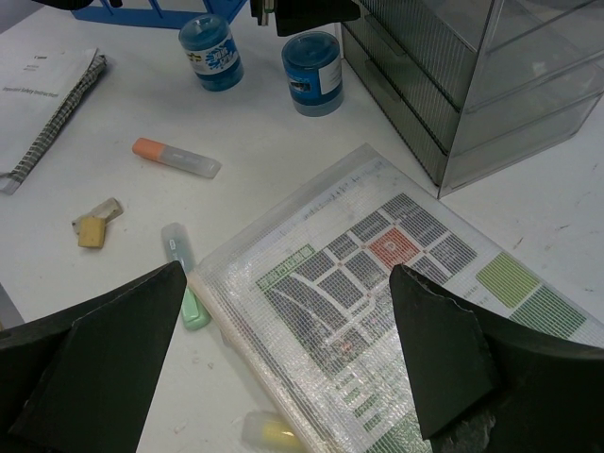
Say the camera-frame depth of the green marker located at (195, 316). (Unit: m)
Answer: approximately 0.346 m
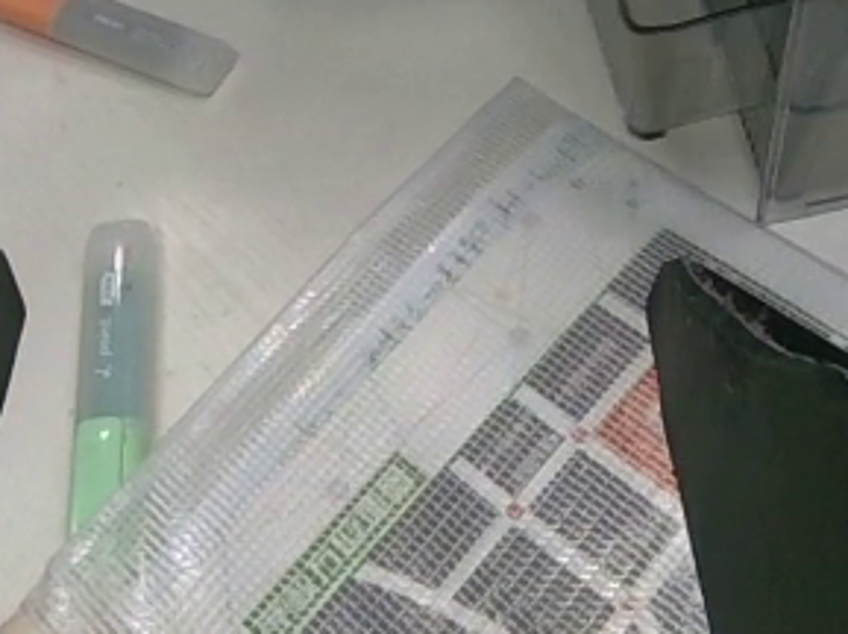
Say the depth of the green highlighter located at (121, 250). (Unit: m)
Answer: approximately 0.398 m
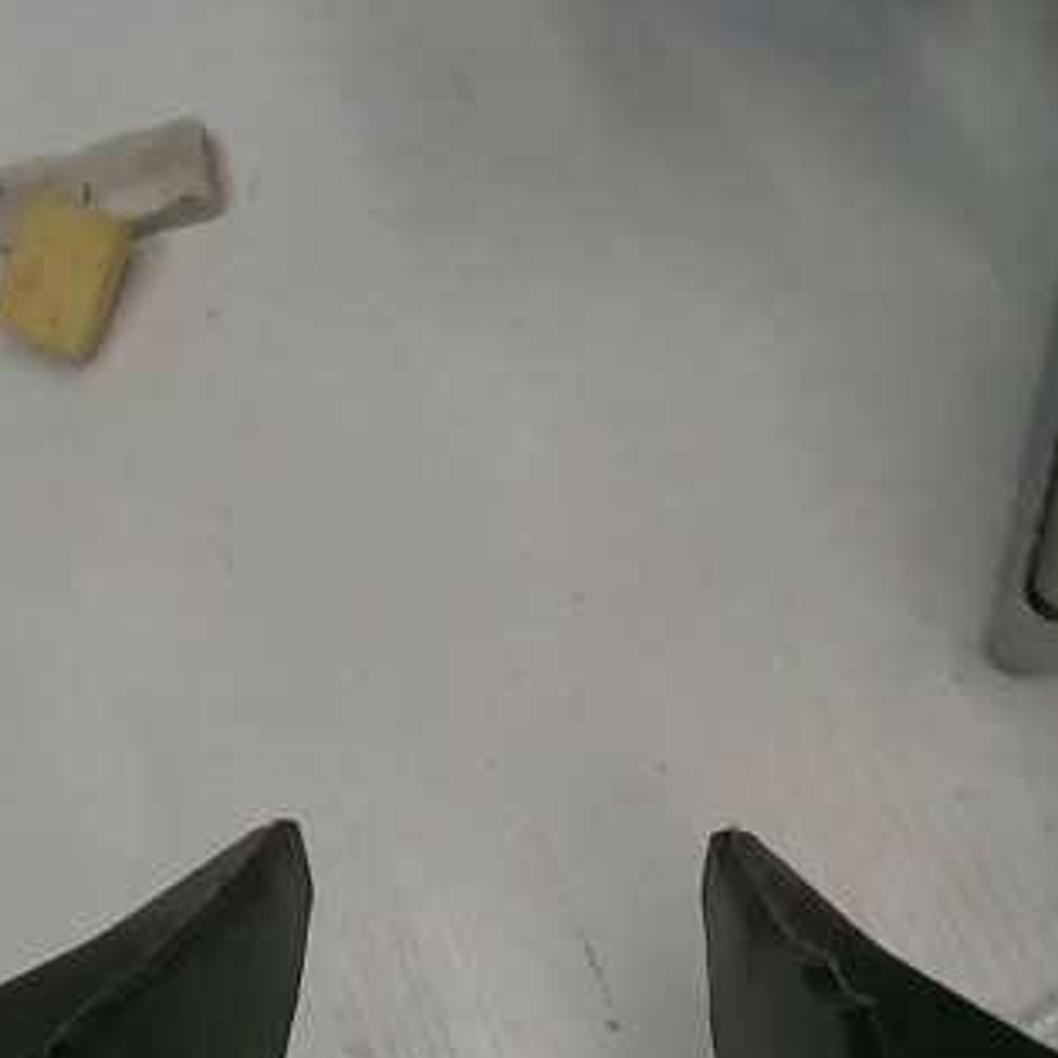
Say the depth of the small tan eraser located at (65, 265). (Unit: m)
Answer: approximately 0.294 m
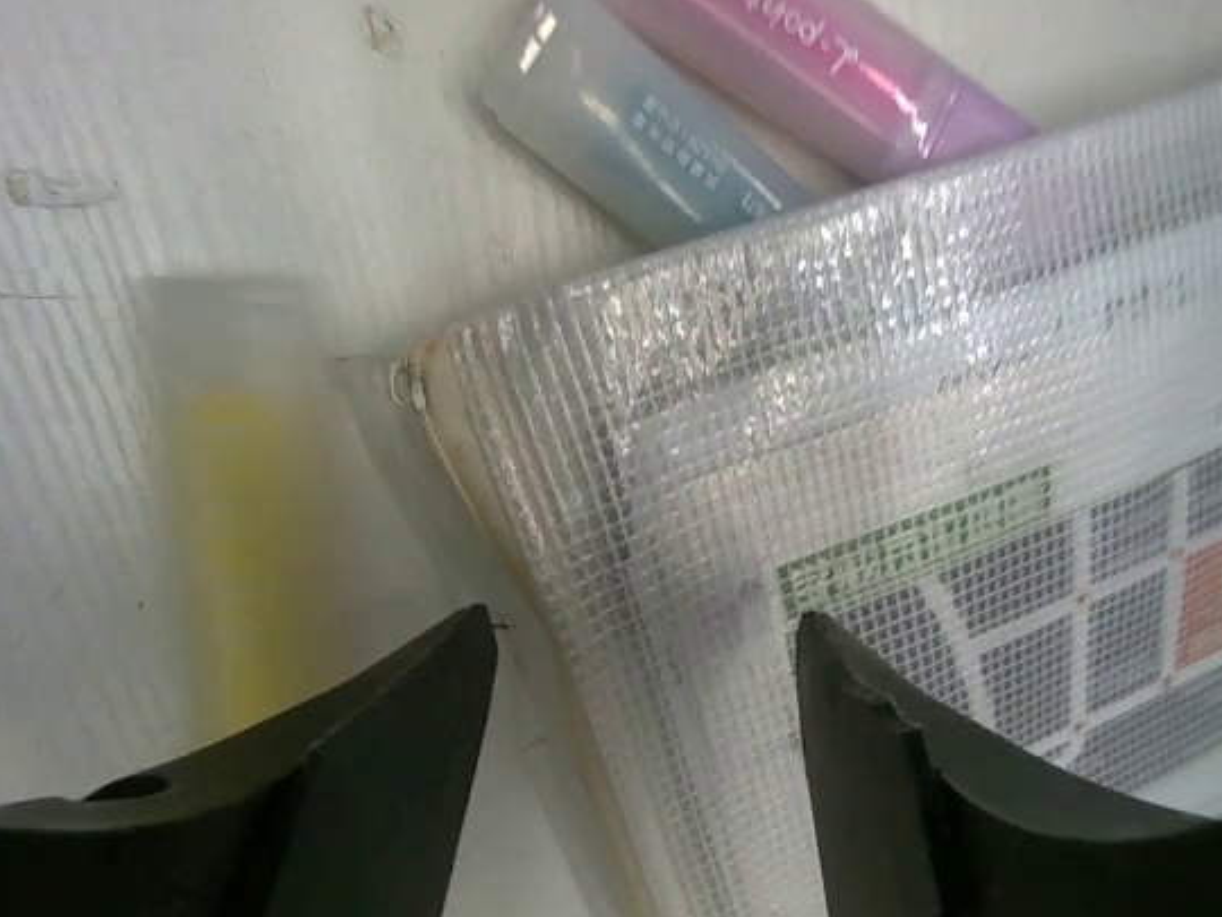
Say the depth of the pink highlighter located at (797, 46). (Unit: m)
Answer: approximately 0.140 m
